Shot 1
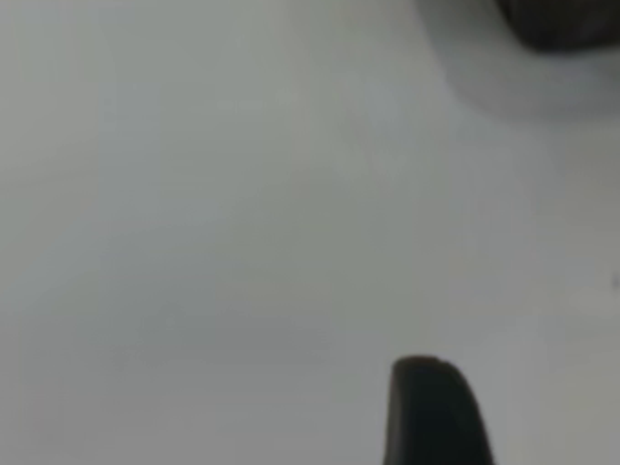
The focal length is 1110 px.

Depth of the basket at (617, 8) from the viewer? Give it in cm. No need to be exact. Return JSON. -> {"answer_cm": 48}
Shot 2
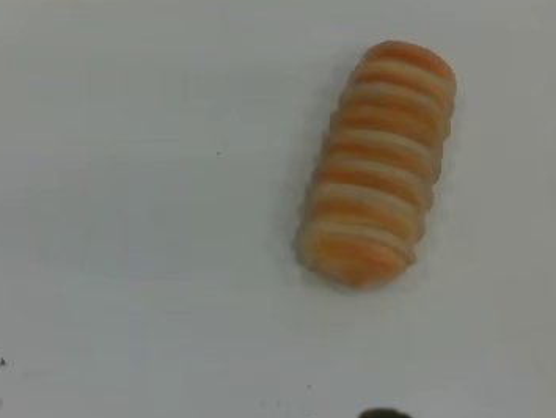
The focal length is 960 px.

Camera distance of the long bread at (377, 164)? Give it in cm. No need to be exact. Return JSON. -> {"answer_cm": 50}
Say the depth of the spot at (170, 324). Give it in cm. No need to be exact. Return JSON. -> {"answer_cm": 49}
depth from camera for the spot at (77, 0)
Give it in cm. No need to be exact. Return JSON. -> {"answer_cm": 58}
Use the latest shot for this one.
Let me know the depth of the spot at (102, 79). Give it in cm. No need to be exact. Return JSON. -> {"answer_cm": 56}
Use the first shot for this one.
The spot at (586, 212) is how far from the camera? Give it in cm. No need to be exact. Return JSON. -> {"answer_cm": 51}
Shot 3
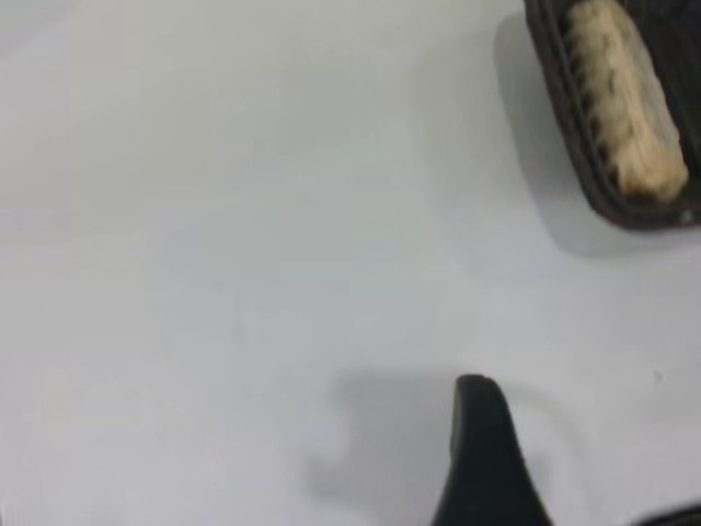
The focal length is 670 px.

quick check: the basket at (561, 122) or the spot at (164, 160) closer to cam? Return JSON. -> {"answer": "basket at (561, 122)"}
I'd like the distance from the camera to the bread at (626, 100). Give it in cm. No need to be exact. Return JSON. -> {"answer_cm": 41}
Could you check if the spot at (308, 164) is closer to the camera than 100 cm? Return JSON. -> {"answer": true}
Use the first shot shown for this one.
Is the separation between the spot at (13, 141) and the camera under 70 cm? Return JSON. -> {"answer": true}
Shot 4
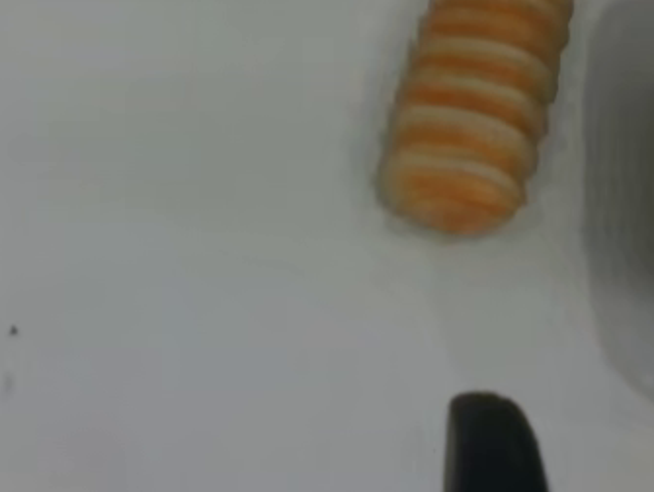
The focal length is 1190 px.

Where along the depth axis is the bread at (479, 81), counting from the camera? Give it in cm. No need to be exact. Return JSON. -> {"answer_cm": 50}
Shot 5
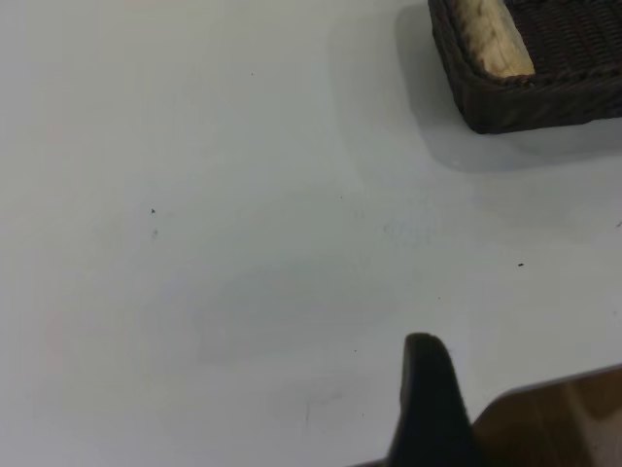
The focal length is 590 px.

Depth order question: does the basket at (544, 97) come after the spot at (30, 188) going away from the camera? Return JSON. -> {"answer": false}
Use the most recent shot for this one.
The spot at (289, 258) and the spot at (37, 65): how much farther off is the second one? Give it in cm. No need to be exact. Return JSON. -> {"answer_cm": 10}
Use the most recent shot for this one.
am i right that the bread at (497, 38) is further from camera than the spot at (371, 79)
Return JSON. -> {"answer": false}
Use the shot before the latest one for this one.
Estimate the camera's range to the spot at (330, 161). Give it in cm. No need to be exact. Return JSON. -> {"answer_cm": 52}
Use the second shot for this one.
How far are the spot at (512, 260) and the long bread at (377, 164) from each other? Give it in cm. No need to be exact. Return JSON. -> {"answer_cm": 10}
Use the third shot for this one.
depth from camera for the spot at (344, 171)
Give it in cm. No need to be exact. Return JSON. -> {"answer_cm": 51}
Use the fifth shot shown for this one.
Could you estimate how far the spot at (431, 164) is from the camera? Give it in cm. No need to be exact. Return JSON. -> {"answer_cm": 51}
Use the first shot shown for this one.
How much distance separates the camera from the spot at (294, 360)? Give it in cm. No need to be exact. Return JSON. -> {"answer_cm": 48}
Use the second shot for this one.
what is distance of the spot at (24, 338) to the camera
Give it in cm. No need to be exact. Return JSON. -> {"answer_cm": 48}
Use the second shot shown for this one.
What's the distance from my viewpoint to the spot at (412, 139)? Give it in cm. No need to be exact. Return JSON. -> {"answer_cm": 51}
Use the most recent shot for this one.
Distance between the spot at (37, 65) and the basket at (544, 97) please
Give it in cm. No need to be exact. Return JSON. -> {"answer_cm": 46}
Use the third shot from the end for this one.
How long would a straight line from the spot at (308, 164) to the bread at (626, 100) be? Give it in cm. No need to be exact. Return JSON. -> {"answer_cm": 23}
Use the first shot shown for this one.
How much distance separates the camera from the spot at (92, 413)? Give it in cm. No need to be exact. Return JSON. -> {"answer_cm": 47}
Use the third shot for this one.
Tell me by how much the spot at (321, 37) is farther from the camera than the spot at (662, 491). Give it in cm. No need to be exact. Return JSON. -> {"answer_cm": 8}
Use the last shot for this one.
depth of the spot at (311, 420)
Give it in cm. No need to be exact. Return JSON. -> {"answer_cm": 42}
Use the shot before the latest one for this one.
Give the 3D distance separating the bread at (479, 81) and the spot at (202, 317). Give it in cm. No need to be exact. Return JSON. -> {"answer_cm": 15}
